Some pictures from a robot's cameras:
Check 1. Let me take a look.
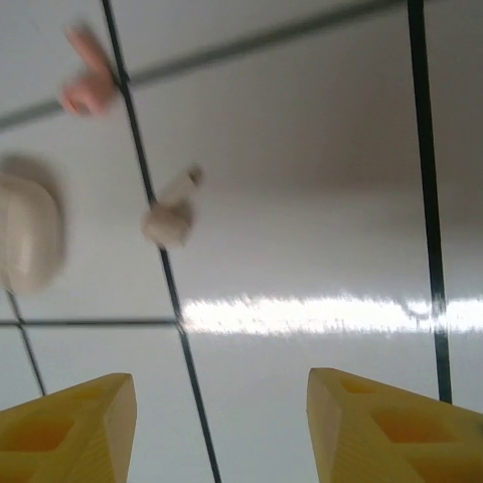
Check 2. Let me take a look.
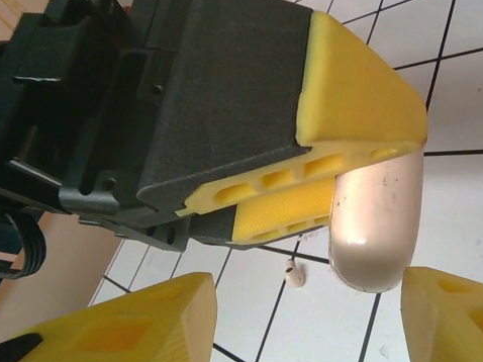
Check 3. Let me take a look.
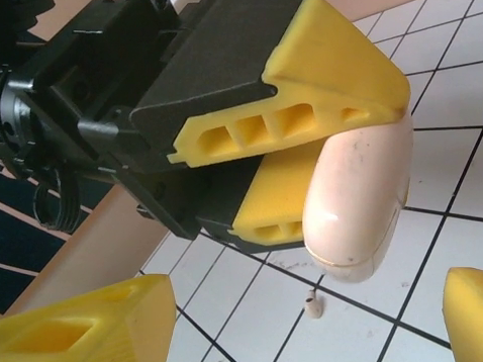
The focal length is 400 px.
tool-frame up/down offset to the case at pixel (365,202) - up: 1.7 centimeters
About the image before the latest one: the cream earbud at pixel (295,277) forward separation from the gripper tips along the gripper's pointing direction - 18.5 centimeters
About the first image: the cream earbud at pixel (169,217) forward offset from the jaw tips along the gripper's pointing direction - 7.6 centimeters
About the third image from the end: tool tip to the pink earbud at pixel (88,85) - 11.7 centimeters
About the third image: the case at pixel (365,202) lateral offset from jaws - right: 1.4 centimeters
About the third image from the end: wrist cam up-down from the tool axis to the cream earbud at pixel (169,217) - up: 1.3 centimeters
